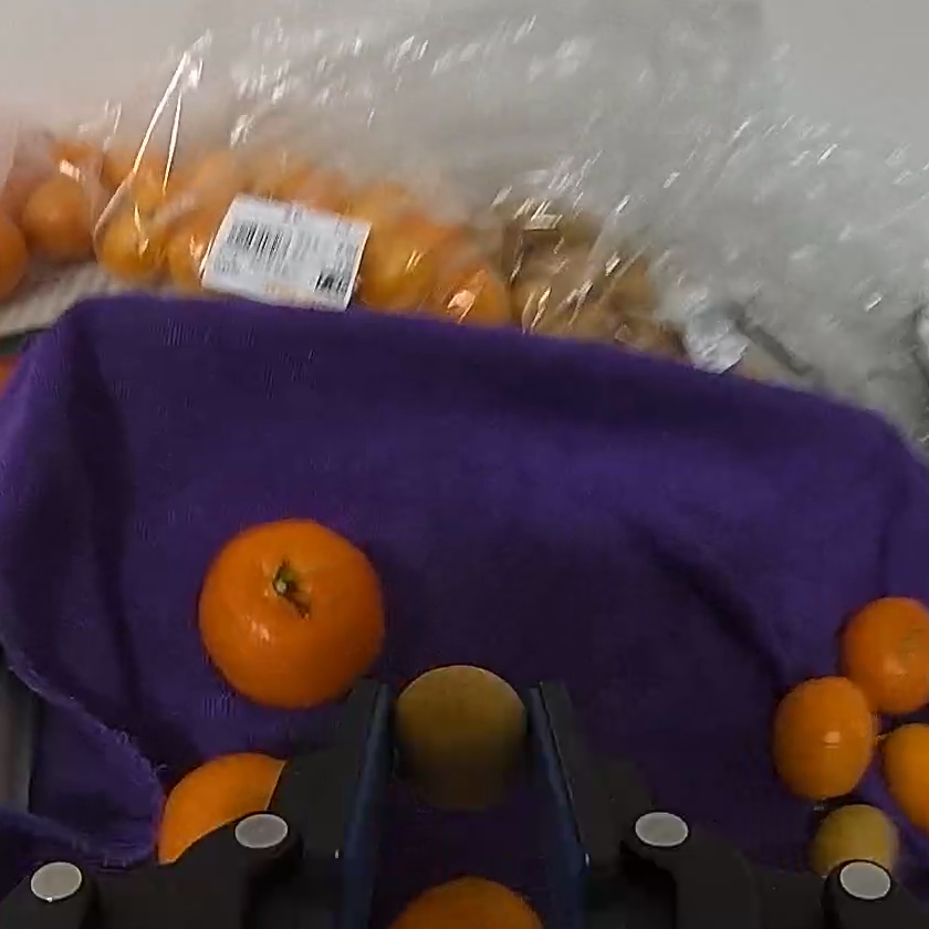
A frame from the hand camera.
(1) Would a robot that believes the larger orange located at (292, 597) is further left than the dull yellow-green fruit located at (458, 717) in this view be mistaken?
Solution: no
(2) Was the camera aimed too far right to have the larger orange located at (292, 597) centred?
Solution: yes
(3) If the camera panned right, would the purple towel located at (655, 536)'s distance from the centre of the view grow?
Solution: no
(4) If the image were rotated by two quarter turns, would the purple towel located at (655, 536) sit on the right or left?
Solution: left
